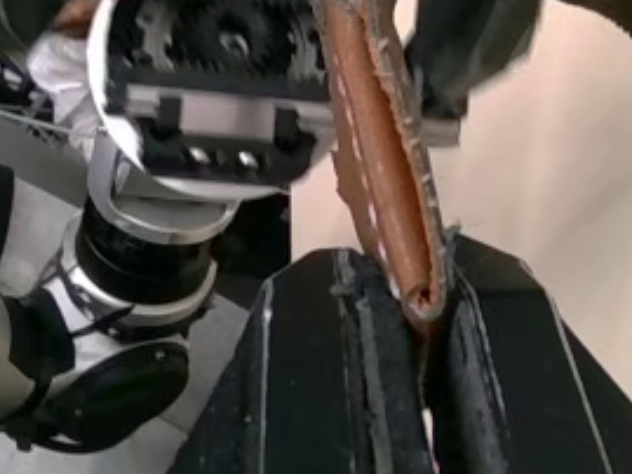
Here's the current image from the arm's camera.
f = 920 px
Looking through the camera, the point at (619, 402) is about 6.8 centimetres away.
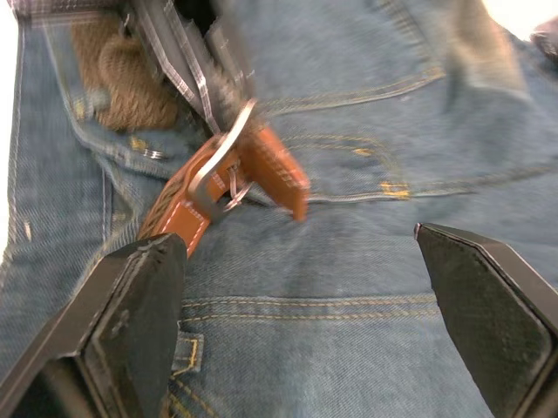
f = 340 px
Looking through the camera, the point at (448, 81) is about 27.5 centimetres away.
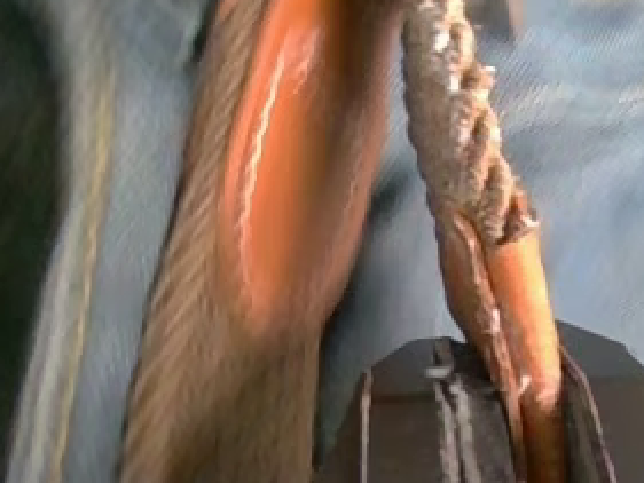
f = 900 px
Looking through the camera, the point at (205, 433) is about 10.0 centimetres away.
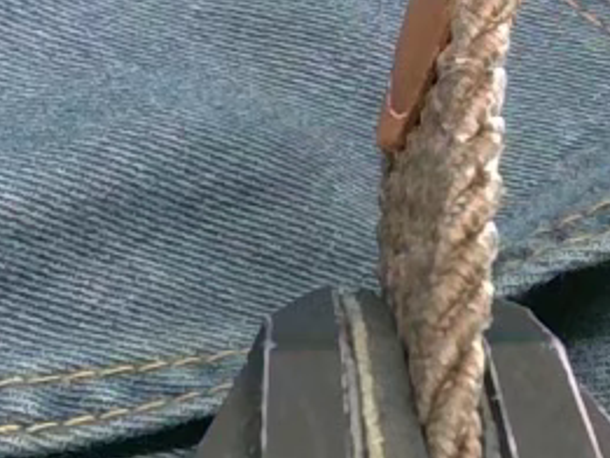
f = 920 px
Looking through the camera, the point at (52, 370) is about 10.8 centimetres away.
